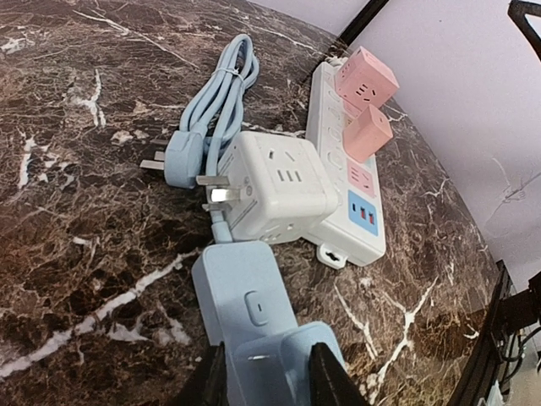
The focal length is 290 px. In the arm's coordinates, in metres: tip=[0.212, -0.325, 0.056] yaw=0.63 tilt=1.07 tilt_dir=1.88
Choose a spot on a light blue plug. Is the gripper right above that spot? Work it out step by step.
Light blue plug: pixel (311, 340)
Where the gripper would land: (270, 357)
Offset right in the image ≈ 0.010 m
Offset up in the image ≈ 0.005 m
Image right, in the arm's axes = (cos(yaw), sin(yaw)) = (cos(0.63), sin(0.63)) = (0.808, 0.589)
Image up, in the arm's axes = (-sin(yaw), cos(yaw)) = (-0.589, 0.808)
Move = offset right × image right + offset up × image up = 0.010 × (0.808, 0.589) + 0.005 × (-0.589, 0.808) = (0.005, 0.010) m
Goal = tip + move = (0.212, -0.325) + (0.005, 0.010) = (0.217, -0.315) m
Length of the move = √(0.005² + 0.010²) = 0.011 m
Lined up (within 0.02 m)? 0.011 < 0.02, so yes
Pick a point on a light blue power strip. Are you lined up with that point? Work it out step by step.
Light blue power strip: pixel (245, 288)
Where the gripper would land: (270, 357)
Offset right in the image ≈ 0.004 m
Offset up in the image ≈ 0.034 m
Image right, in the arm's axes = (cos(yaw), sin(yaw)) = (cos(0.63), sin(0.63)) = (0.808, 0.589)
Image up, in the arm's axes = (-sin(yaw), cos(yaw)) = (-0.589, 0.808)
Move = offset right × image right + offset up × image up = 0.004 × (0.808, 0.589) + 0.034 × (-0.589, 0.808) = (-0.017, 0.030) m
Goal = tip + move = (0.212, -0.325) + (-0.017, 0.030) = (0.195, -0.295) m
Length of the move = √((-0.017)² + 0.030²) = 0.034 m
Lined up (within 0.02 m)? 0.034 ≥ 0.02, so no
